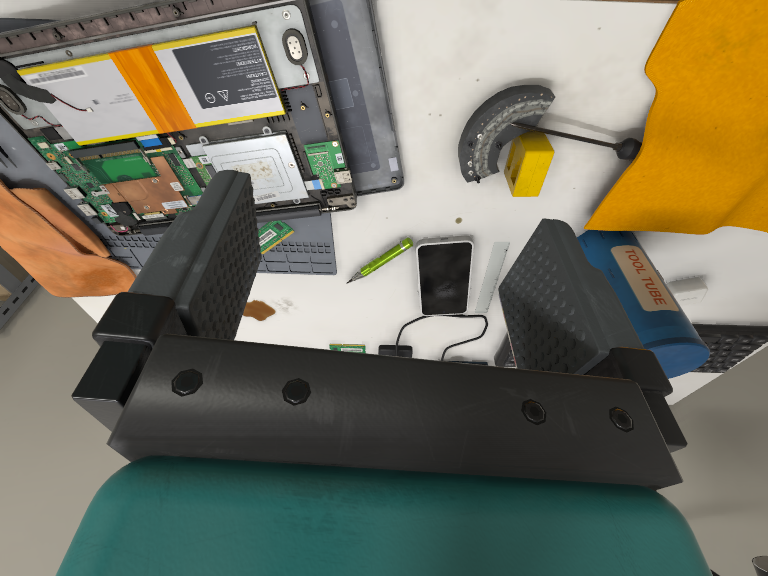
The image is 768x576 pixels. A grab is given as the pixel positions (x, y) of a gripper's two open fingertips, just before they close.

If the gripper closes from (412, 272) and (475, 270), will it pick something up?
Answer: Yes

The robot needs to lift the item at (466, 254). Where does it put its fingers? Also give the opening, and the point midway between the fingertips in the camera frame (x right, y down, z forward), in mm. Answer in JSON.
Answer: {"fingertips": [[412, 280], [475, 276]], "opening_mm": 90, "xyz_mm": [87, -14, 523]}

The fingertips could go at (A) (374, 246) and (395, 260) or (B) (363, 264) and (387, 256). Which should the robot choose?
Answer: A

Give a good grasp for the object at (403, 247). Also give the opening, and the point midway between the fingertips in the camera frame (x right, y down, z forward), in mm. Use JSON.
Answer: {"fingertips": [[369, 250], [390, 263]], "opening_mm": 38, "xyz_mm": [-5, -42, 491]}

